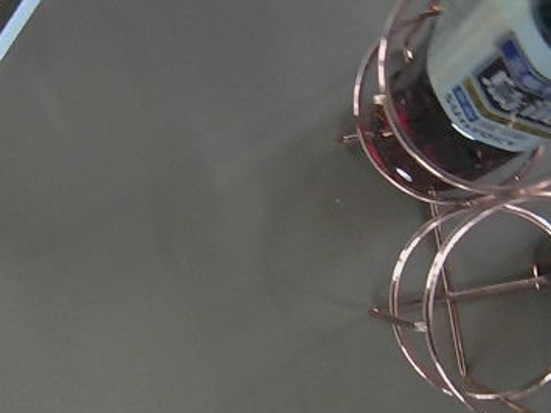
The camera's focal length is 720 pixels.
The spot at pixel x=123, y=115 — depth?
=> 0.369m
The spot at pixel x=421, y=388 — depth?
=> 0.368m
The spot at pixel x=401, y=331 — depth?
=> 0.369m
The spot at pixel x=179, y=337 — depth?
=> 0.363m
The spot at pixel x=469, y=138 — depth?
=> 0.285m
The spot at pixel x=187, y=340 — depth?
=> 0.364m
